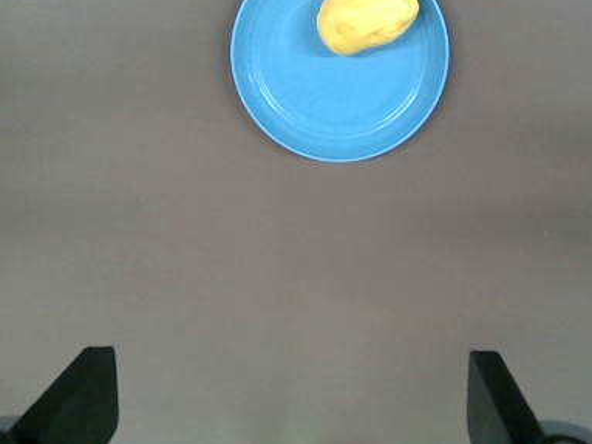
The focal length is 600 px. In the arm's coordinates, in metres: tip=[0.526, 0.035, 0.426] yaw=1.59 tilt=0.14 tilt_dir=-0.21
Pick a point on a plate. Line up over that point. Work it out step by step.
Plate: at (319, 98)
Where the gripper would land: (335, 100)
Offset right in the picture ≈ -0.015 m
Offset up in the picture ≈ 0.003 m
Picture right, in the arm's axes = (cos(yaw), sin(yaw)) = (cos(1.59), sin(1.59)) = (-0.019, 1.000)
Picture up, in the arm's axes = (-sin(yaw), cos(yaw)) = (-1.000, -0.019)
Move = offset right * picture right + offset up * picture up = -0.015 * (-0.019, 1.000) + 0.003 * (-1.000, -0.019) = (-0.003, -0.015) m
New position = tip + move = (0.526, 0.035) + (-0.003, -0.015) = (0.523, 0.020) m
Distance to move = sqrt((-0.003)^2 + (-0.015)^2) = 0.015 m
Lined up before moving (within 0.02 m)? 0.015 < 0.02, so yes
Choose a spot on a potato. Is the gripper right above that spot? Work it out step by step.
Potato: at (368, 14)
Where the gripper would land: (335, 100)
Offset right in the picture ≈ 0.031 m
Offset up in the picture ≈ 0.081 m
Picture right, in the arm's axes = (cos(yaw), sin(yaw)) = (cos(1.59), sin(1.59)) = (-0.019, 1.000)
Picture up, in the arm's axes = (-sin(yaw), cos(yaw)) = (-1.000, -0.019)
Move = offset right * picture right + offset up * picture up = 0.031 * (-0.019, 1.000) + 0.081 * (-1.000, -0.019) = (-0.082, 0.029) m
New position = tip + move = (0.526, 0.035) + (-0.082, 0.029) = (0.444, 0.064) m
Distance to move = sqrt((-0.082)^2 + 0.029^2) = 0.087 m
Lined up (within 0.02 m)? 0.087 >= 0.02, so no
